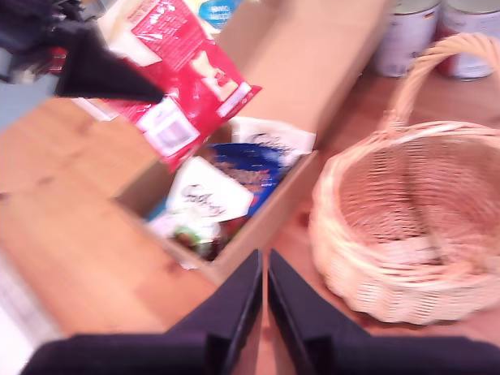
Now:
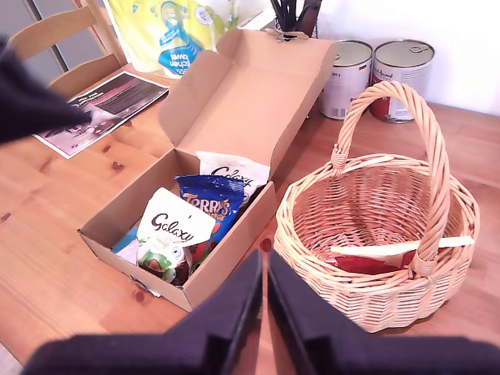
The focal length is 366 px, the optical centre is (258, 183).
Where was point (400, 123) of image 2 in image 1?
[471, 82]
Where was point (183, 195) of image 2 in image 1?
[219, 164]
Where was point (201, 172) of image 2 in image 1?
[240, 139]
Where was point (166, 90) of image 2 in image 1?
hidden
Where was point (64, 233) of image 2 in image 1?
[100, 199]
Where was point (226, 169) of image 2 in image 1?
[267, 135]
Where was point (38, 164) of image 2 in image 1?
[77, 127]
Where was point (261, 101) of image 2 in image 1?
[306, 57]
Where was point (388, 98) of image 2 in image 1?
[461, 53]
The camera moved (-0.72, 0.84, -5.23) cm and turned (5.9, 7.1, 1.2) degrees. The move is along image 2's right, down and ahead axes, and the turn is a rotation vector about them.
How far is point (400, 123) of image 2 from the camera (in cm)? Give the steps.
In image 1: (471, 82)
Lens distortion: small
Corrected for the turn = (471, 82) rotated by (-5.9, -7.1, -1.2) degrees = (409, 123)
Disparity in x = 409 - 400 = 9 px, too small to triangulate
Depth by eye ≈ 69.3 cm
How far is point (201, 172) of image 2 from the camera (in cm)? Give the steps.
In image 1: (240, 139)
Lens distortion: small
Corrected for the turn = (240, 139) rotated by (-5.9, -7.1, -1.2) degrees = (194, 177)
Disparity in x = 194 - 201 = -7 px, too small to triangulate
Depth by eye ≈ 57.4 cm
